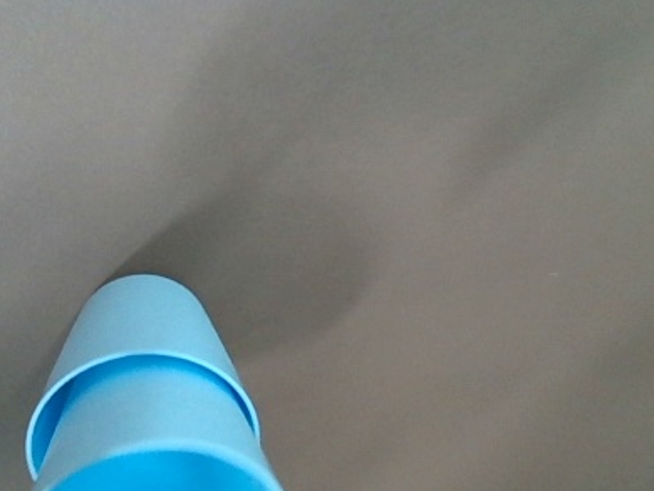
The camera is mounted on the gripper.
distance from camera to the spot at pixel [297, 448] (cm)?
31.9cm
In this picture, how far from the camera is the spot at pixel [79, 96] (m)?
0.232m
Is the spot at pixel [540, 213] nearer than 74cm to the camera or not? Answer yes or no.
Yes
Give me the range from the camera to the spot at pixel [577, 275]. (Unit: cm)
32.2cm
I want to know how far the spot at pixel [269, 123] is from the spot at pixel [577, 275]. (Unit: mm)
168mm
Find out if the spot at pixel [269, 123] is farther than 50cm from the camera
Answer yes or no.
No
